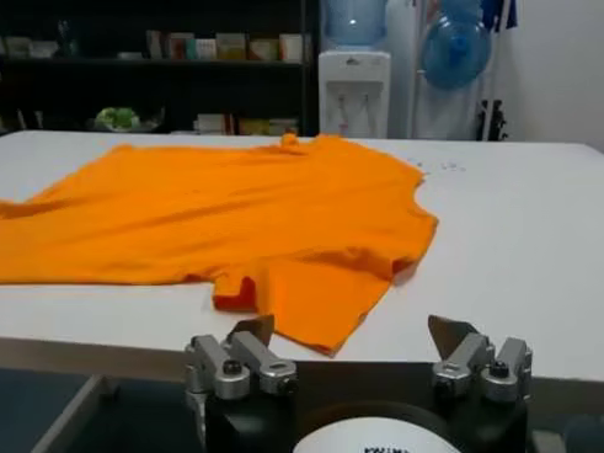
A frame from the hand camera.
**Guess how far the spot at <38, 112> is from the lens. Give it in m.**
2.32 metres

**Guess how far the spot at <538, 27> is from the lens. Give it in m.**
1.79 metres

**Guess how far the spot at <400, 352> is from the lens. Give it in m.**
0.31 metres

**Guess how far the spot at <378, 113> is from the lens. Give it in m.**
1.74 metres

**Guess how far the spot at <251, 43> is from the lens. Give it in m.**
1.97 metres

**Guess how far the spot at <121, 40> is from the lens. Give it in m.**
2.17 metres

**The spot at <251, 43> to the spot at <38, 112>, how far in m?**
1.27 metres

